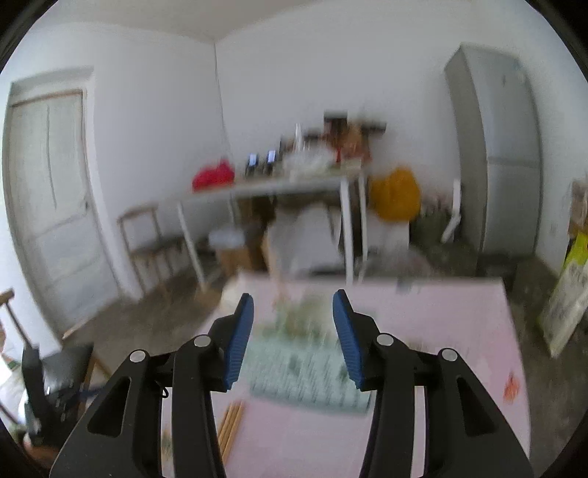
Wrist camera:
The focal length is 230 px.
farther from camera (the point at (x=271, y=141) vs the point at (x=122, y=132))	the point at (x=271, y=141)
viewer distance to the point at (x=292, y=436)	0.22 metres
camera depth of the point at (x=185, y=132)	1.94 metres
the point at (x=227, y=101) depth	2.30 metres
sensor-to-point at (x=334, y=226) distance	1.62 metres
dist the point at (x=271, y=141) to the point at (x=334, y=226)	1.29 metres
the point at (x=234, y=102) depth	2.27 metres
